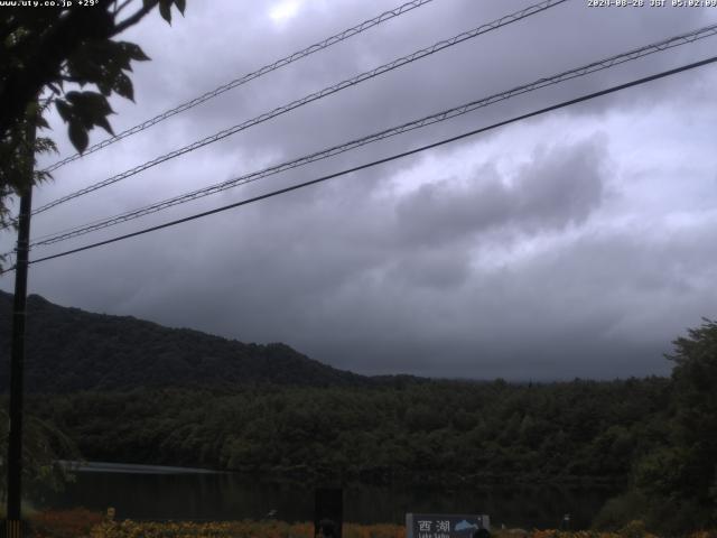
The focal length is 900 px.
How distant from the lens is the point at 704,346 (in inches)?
1143

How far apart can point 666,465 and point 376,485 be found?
676 inches

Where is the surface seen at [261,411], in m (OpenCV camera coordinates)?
(-5.61, 8.27, 52.28)

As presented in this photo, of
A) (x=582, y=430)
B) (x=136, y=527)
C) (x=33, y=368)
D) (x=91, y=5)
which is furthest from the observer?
(x=33, y=368)

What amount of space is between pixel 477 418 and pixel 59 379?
107 ft

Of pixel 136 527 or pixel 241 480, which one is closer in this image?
pixel 136 527

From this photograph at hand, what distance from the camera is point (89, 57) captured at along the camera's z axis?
132 inches

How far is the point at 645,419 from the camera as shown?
5078cm

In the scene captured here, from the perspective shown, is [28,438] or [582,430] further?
[582,430]

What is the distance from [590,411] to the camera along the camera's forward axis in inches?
2021

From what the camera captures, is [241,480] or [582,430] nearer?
[241,480]

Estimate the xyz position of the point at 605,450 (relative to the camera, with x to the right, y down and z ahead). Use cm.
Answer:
(1333, 977, 4875)

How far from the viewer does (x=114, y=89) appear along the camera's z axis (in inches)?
141

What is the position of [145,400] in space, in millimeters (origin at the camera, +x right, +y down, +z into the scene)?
(-12405, 7651, 52500)

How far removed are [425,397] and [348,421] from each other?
9414 mm

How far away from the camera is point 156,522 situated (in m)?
18.9

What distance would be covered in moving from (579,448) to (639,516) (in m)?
18.8

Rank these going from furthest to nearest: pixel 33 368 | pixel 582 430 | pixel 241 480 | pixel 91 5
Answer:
1. pixel 33 368
2. pixel 582 430
3. pixel 241 480
4. pixel 91 5

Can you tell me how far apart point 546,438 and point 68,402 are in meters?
25.8

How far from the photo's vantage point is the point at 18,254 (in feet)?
53.5

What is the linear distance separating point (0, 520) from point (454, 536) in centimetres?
952

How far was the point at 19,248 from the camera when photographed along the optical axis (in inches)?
642

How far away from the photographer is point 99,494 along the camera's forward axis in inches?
1359
